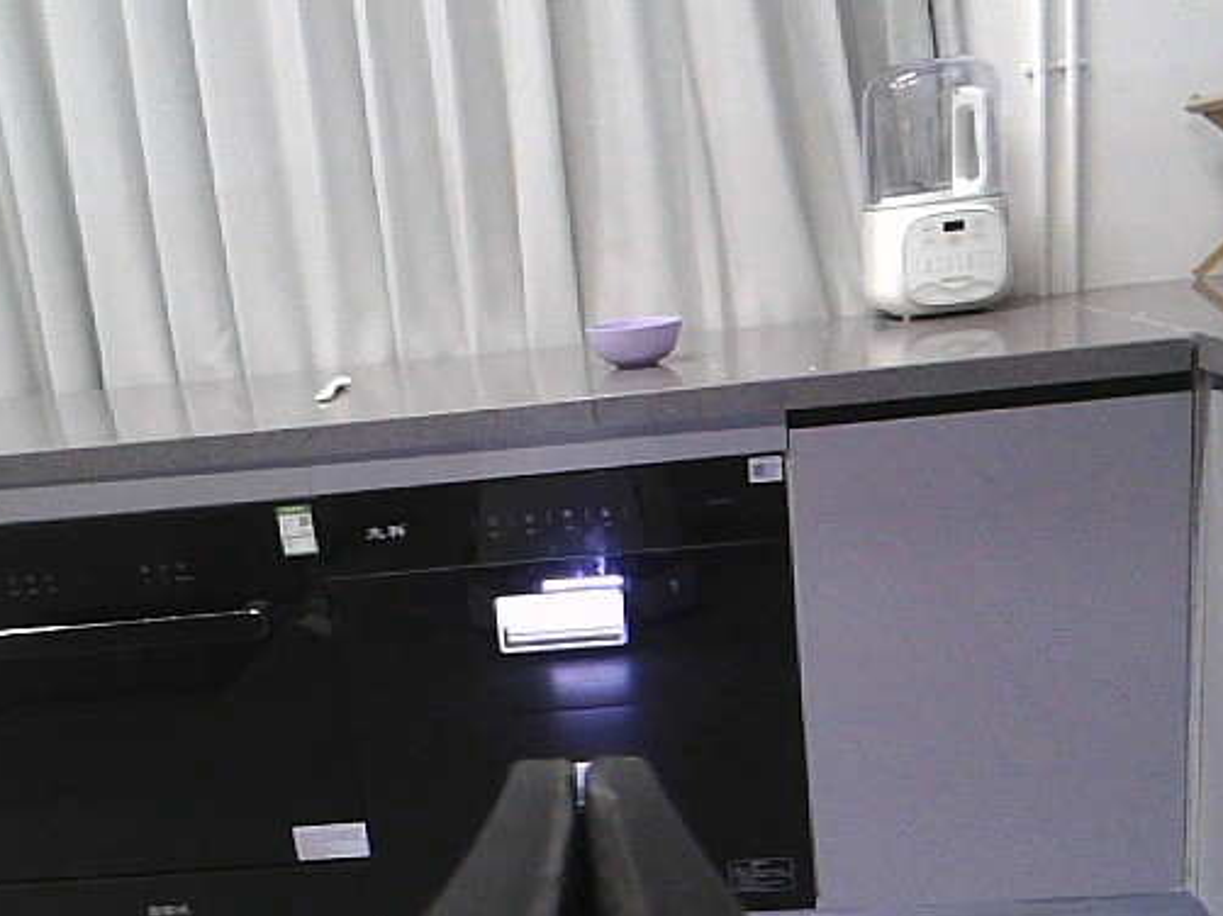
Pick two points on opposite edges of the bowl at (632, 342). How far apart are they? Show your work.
True size: about 11.8 cm
Opposite edges: (590, 342), (676, 342)
Size in pixels = 676 - 590 = 86 px
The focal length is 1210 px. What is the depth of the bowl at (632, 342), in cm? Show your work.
Depth = focal length * true size / size in pixels = 1210 * 11.8 / 86 = 166.0 cm
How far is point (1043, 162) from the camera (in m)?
1.890
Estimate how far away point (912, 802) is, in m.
1.532
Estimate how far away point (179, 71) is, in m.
1.981
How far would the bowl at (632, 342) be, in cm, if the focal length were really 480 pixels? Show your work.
Depth = focal length * true size / size in pixels = 480 * 11.8 / 86 = 65.9 cm
